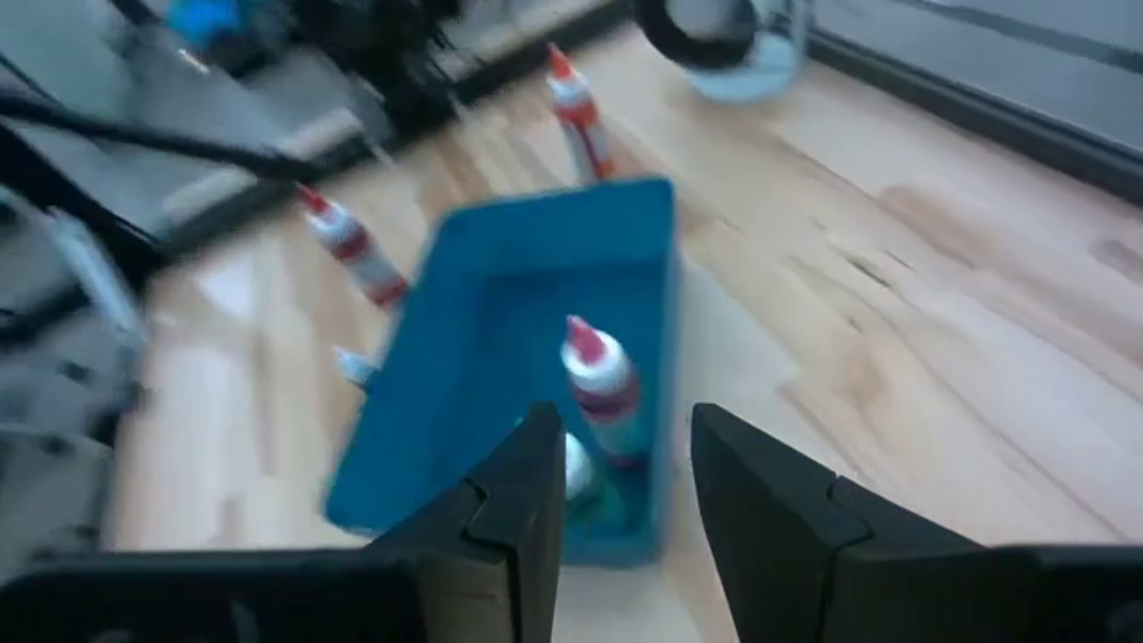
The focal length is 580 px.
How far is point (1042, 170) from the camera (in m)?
0.391
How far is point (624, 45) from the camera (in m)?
0.692
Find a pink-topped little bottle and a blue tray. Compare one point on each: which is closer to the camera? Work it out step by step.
Pink-topped little bottle: pixel (600, 372), depth ≈ 27.5 cm
Blue tray: pixel (525, 267), depth ≈ 48.6 cm
Comparison: 27.5 < 48.6
Closer to the camera: pink-topped little bottle
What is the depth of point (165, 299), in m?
0.644
